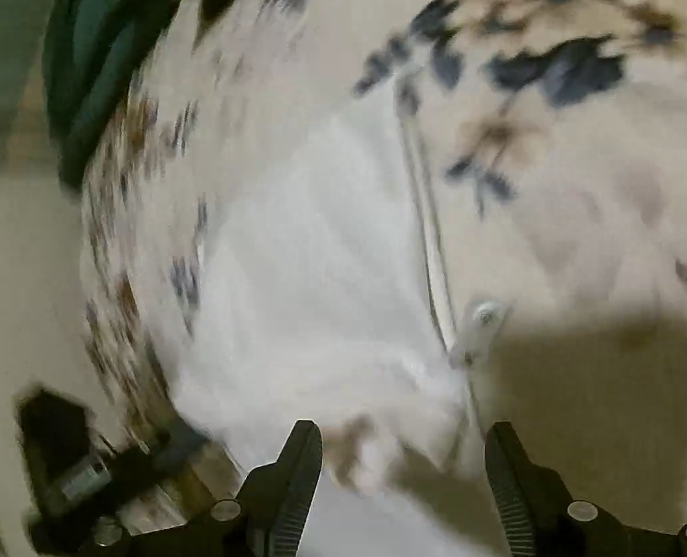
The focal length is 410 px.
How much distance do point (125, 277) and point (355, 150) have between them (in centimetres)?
57.4

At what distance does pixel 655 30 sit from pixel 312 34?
0.233m

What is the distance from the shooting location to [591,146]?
4.99 inches

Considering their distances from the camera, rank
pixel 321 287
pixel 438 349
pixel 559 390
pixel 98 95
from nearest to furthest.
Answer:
pixel 559 390 → pixel 438 349 → pixel 321 287 → pixel 98 95

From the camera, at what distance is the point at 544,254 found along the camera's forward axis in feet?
0.467

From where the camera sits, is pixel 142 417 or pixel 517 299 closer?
pixel 517 299

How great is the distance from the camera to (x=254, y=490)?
0.088m

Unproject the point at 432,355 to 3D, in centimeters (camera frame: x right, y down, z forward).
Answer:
(4.0, 3.4, 17.9)

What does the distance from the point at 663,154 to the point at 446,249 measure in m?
0.100

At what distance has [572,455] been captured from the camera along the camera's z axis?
0.132 metres

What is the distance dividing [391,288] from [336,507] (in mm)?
173

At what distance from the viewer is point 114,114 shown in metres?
0.842

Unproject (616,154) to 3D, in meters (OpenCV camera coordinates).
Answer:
(0.095, -0.048, 0.119)

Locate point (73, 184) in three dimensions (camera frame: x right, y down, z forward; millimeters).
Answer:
(-896, -332, 1122)

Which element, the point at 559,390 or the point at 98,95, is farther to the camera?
the point at 98,95

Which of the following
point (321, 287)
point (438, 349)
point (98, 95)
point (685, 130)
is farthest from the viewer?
point (98, 95)

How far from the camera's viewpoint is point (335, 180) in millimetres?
218

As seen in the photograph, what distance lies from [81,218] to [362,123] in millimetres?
1266

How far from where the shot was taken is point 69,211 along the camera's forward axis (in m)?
1.331

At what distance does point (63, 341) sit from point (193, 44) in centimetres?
102.5

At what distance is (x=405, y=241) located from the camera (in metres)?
0.190

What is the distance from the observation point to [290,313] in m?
0.243

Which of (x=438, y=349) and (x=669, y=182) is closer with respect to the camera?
(x=669, y=182)
